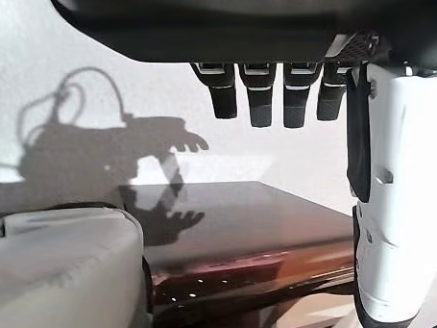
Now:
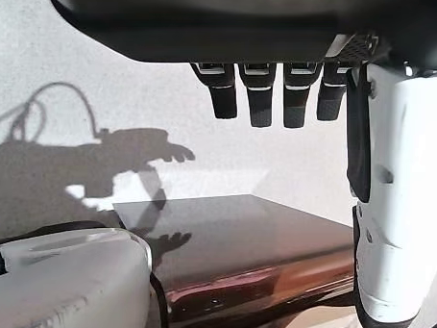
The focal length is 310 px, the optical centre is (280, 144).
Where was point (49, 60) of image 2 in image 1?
[81, 46]
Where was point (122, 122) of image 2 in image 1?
[146, 109]
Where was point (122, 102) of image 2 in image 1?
[148, 89]
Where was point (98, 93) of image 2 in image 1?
[125, 80]
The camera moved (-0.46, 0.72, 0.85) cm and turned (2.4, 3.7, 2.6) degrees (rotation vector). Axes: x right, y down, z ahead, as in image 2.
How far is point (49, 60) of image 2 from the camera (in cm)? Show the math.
In image 1: (81, 46)
Lens distortion: small
Without the rotation = (81, 46) rotated by (-2.4, -3.7, -2.6) degrees = (50, 66)
Disparity in y = 66 − 60 = 6 px, too small to triangulate
Estimated depth ≈ 43.2 cm
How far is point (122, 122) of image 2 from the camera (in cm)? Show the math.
In image 1: (146, 109)
Lens distortion: small
Without the rotation = (146, 109) rotated by (-2.4, -3.7, -2.6) degrees = (121, 128)
Disparity in y = 128 − 122 = 6 px, too small to triangulate
Estimated depth ≈ 46.6 cm
